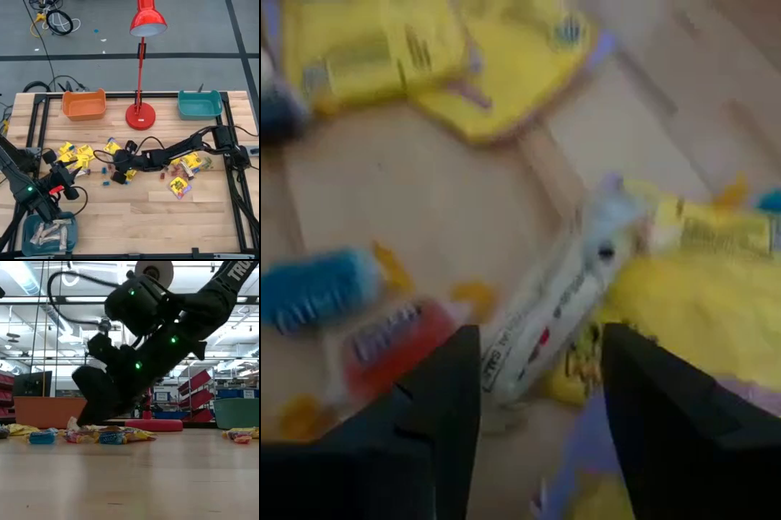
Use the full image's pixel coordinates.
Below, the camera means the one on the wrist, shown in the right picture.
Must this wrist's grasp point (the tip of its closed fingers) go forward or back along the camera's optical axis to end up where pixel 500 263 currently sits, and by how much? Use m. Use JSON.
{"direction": "forward", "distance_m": 0.032}

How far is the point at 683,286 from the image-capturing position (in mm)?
131

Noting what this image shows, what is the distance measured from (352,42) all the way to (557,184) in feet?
0.32

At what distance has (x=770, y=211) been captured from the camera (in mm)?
151

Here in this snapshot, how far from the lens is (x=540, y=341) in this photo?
11.8cm

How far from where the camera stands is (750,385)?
0.12 m

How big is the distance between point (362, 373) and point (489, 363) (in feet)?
0.10

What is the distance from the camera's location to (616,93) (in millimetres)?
191

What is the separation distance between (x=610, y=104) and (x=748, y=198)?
63 millimetres

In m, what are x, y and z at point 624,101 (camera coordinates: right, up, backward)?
(0.040, 0.062, -0.189)

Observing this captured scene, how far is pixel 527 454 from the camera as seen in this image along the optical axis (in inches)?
4.47

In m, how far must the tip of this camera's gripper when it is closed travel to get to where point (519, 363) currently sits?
0.01

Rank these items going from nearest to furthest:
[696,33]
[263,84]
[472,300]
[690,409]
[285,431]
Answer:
[690,409] < [285,431] < [472,300] < [263,84] < [696,33]

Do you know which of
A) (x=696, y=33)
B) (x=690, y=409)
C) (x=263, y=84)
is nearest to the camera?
(x=690, y=409)

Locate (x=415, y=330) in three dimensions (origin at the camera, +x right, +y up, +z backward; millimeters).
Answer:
(-27, -18, -117)

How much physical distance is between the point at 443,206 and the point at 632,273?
0.06 meters

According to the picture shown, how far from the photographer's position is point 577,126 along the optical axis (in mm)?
178

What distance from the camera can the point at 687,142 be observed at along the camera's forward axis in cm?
18.0

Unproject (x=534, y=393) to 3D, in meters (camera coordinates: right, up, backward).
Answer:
(0.003, -0.034, -0.121)

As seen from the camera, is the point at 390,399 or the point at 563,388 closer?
the point at 390,399

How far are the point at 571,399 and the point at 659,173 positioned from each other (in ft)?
0.29

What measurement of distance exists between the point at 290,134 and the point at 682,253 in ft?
0.43

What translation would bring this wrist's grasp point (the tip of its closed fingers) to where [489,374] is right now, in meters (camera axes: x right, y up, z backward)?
(-0.010, -0.009, -0.006)

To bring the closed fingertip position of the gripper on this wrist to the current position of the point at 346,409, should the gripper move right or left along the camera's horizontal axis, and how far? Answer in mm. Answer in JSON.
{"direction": "left", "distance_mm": 46}

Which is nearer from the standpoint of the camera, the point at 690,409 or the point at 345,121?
the point at 690,409

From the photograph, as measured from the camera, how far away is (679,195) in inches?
6.49

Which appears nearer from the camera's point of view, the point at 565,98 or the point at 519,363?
the point at 519,363
